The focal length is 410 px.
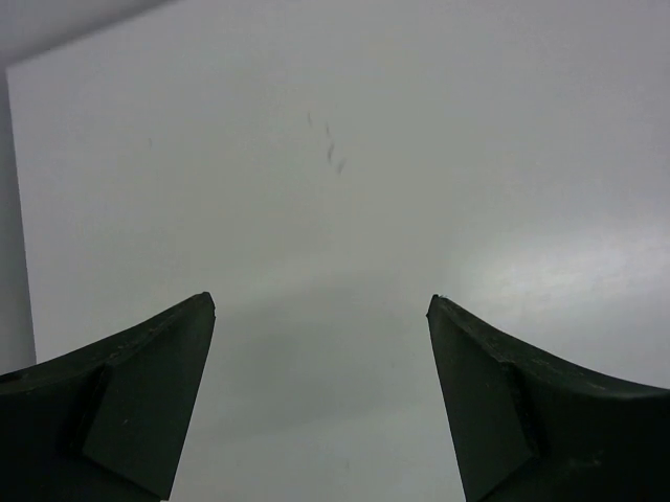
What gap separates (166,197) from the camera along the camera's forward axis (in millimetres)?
407

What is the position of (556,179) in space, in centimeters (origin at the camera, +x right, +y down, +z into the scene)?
(17.6, -5.9, 33.0)

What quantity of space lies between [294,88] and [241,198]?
0.116m

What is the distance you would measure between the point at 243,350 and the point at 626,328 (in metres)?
0.314

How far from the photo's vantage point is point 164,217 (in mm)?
405

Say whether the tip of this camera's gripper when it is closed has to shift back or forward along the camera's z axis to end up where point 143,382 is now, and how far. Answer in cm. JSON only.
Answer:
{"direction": "back", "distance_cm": 5.3}

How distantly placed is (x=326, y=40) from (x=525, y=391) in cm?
38.9

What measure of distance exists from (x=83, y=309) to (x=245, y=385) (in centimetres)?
19.3

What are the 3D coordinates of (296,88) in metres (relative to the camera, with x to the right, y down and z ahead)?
(-0.040, -0.155, 0.389)

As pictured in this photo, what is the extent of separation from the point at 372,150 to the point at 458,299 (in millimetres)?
150

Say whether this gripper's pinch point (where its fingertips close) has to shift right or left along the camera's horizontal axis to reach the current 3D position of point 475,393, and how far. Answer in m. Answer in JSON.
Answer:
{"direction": "right", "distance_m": 0.040}

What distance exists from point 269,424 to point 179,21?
413mm

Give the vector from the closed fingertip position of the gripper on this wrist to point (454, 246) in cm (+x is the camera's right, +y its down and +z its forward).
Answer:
(10.4, -2.3, 19.3)

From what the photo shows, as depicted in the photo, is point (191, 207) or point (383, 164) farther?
point (191, 207)

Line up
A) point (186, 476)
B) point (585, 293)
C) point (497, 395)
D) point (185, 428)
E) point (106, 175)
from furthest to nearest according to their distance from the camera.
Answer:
point (106, 175)
point (186, 476)
point (585, 293)
point (185, 428)
point (497, 395)

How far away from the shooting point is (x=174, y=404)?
114 mm

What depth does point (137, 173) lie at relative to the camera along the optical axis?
1.371 ft

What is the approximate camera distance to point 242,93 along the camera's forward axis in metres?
0.401

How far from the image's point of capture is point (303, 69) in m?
0.389

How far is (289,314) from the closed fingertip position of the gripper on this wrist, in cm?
22.5

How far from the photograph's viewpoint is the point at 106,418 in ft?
0.266

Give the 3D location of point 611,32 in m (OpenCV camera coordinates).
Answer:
(0.224, -0.179, 0.333)

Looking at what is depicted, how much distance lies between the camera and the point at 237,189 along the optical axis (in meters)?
0.391

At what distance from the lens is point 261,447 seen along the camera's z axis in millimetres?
361

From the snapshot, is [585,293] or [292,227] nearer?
[585,293]

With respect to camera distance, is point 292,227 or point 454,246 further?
point 292,227

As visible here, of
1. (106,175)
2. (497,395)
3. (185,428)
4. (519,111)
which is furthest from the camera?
(106,175)
